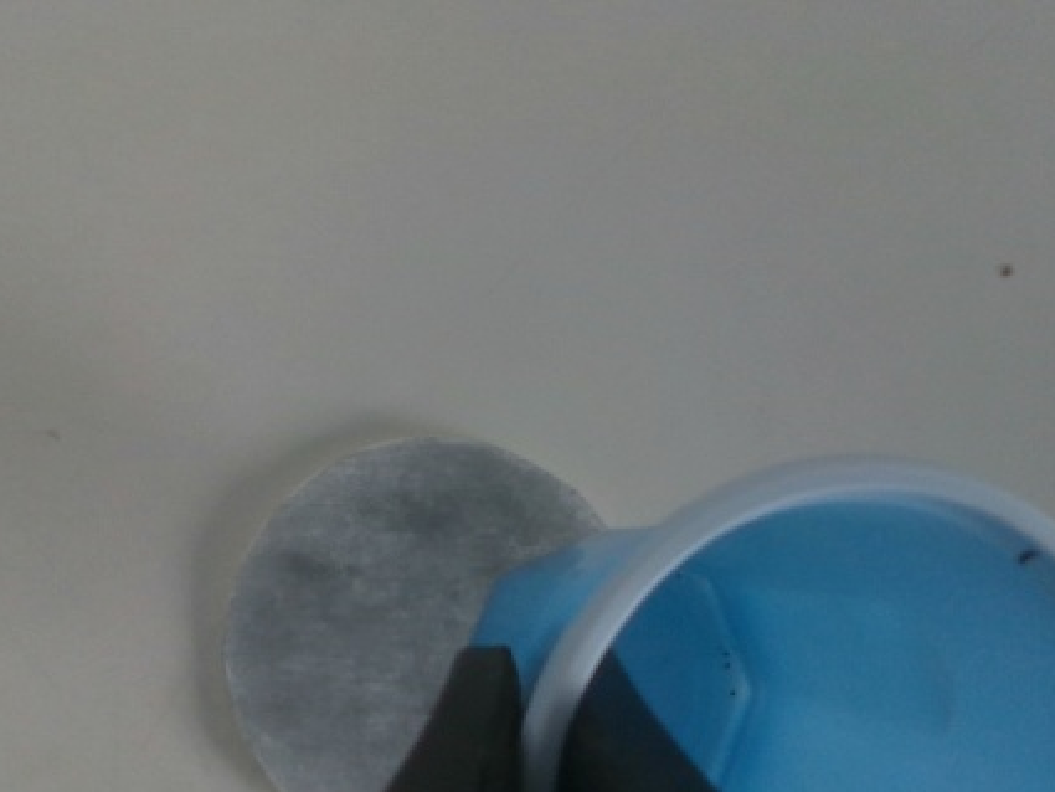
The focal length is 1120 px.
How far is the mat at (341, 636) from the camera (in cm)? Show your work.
Real size ≈ 8.3 cm
Edge pixels: (249, 748), (497, 447)
Apparent size = √((497 − 249)² + (748 − 447)²) = 390 px
Depth = focal length × real size ÷ apparent size = 1120 × 8.3 ÷ 390 = 23.8 cm
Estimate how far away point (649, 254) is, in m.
0.270
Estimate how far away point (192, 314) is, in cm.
24.5
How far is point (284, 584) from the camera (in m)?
0.241
